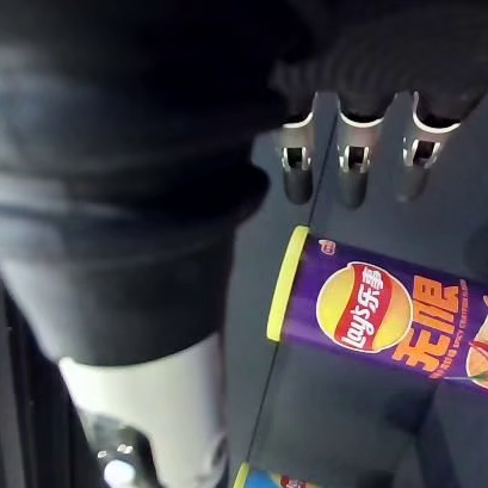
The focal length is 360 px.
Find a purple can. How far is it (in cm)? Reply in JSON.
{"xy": [463, 344], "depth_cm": 17.0}
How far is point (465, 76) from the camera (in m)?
0.073
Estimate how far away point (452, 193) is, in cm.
37.3
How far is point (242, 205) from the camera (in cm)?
5.8
